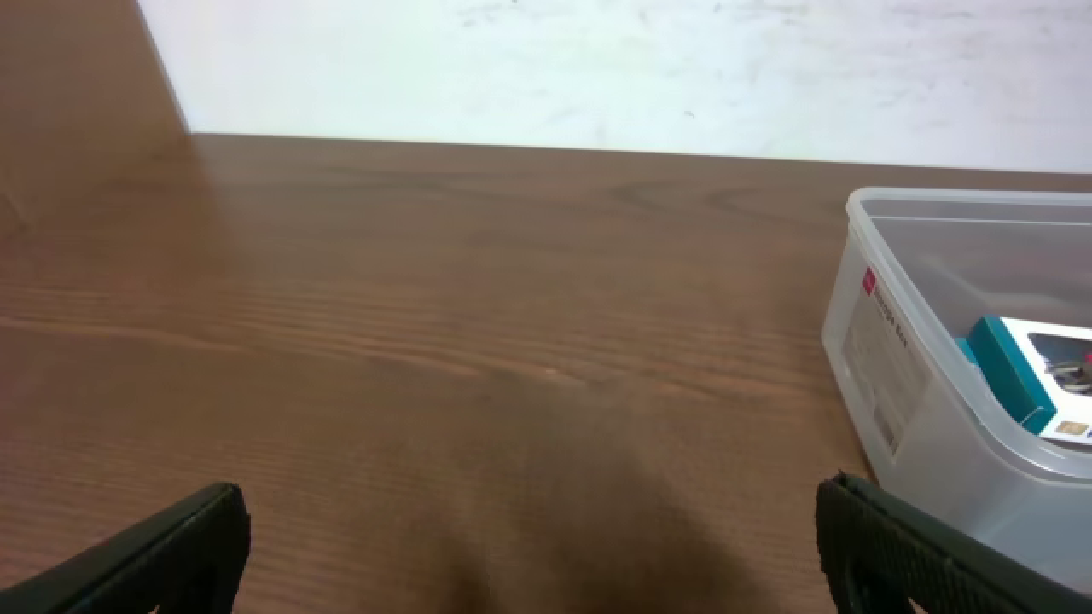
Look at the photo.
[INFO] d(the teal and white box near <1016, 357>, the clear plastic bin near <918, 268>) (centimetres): 6.8
